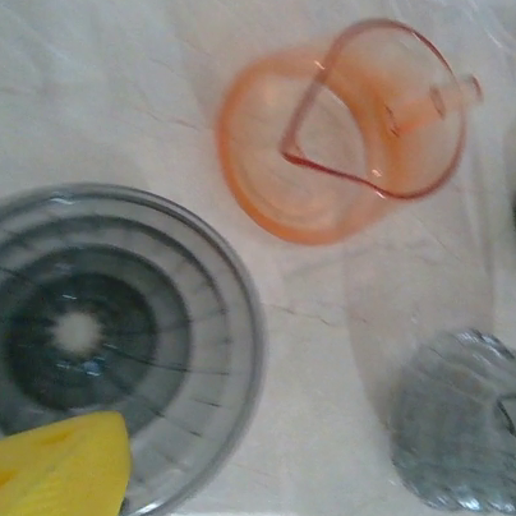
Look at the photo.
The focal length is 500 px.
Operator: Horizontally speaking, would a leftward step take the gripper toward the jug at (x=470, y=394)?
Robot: No.
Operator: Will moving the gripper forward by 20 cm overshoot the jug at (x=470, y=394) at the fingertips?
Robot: Yes.
